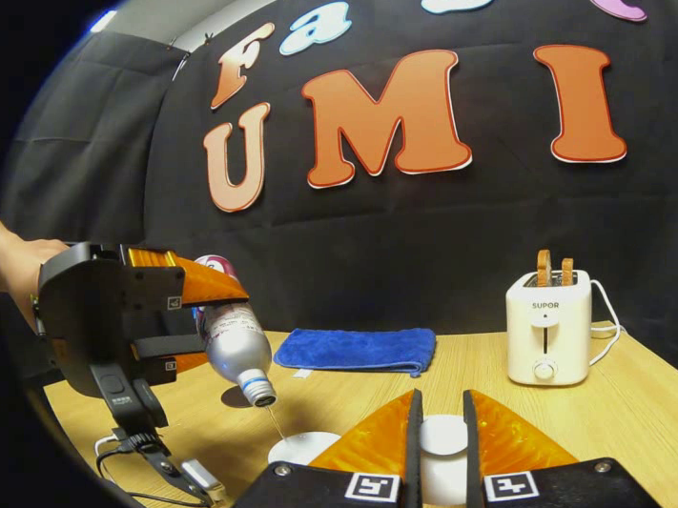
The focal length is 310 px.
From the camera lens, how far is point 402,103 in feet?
1.850

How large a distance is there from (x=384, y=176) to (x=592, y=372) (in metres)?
0.571

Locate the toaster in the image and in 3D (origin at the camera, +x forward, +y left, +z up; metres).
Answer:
[548, 328], at (0.310, -0.262, -0.112)

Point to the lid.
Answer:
(443, 435)

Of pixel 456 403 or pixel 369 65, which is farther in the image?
pixel 369 65

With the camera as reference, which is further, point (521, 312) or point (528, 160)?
point (528, 160)

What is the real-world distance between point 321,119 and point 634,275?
799 millimetres

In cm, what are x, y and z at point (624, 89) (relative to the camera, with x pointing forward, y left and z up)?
(30.6, -50.6, 39.0)

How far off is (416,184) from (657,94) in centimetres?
58.2

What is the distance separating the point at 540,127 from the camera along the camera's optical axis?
43.3cm

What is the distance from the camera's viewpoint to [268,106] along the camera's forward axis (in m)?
0.743

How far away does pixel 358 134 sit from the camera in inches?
24.68

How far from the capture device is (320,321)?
0.765 m

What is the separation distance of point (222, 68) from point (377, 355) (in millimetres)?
1168

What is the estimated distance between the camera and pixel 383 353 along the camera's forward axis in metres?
0.572

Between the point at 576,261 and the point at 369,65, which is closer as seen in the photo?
the point at 576,261

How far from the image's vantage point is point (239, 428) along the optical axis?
1.250 feet

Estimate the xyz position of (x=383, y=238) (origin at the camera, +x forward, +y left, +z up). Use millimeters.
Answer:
(640, -94, 37)

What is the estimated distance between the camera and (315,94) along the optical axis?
2.196 ft
